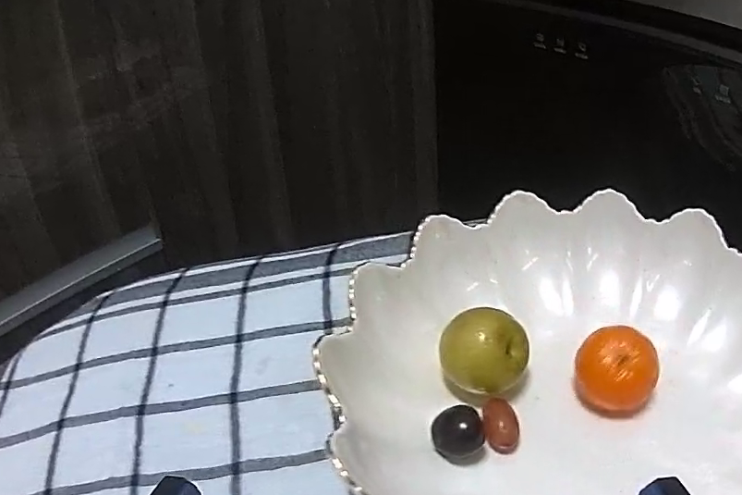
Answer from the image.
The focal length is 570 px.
I need the width of the green round fruit. -> The true width of the green round fruit is 4.8 centimetres.
